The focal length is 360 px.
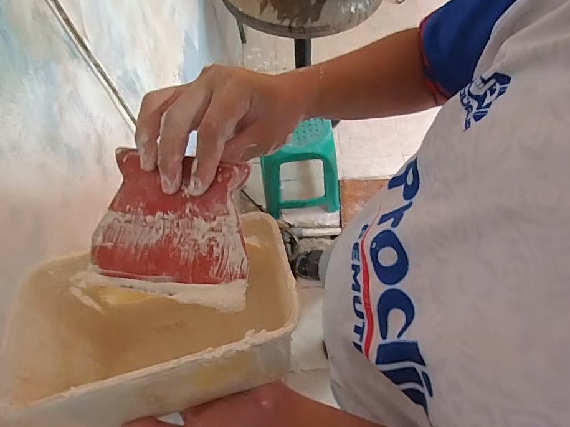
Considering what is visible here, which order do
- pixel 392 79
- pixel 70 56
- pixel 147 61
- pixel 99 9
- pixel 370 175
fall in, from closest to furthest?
pixel 392 79
pixel 70 56
pixel 99 9
pixel 147 61
pixel 370 175

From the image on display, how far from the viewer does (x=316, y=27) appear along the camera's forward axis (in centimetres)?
104.0

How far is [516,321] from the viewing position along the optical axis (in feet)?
0.624

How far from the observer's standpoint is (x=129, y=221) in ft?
0.930

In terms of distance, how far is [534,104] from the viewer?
0.199 meters

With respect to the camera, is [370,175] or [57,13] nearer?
[57,13]

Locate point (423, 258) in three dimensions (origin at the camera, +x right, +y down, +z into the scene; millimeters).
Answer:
(111, 34, 284)

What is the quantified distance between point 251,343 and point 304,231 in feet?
4.407

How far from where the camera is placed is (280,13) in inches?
41.25

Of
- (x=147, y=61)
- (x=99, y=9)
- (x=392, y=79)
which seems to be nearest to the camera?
(x=392, y=79)

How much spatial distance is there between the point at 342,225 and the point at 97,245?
1.378 m

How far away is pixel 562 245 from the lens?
172 mm

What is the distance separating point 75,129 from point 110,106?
0.112 metres

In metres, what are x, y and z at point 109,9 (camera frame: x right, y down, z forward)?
(-0.289, -0.338, 0.585)

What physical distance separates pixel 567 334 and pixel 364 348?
0.207 metres

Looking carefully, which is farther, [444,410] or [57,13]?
[57,13]

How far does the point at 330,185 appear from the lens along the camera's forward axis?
1.493m

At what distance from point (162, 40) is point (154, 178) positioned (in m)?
0.693

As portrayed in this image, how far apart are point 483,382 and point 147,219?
24.5cm

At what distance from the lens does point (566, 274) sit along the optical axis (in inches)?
6.63

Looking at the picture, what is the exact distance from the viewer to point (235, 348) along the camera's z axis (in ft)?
0.816

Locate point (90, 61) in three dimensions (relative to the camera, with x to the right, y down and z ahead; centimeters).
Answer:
(-28.0, -22.1, 52.1)

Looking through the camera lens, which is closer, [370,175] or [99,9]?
[99,9]
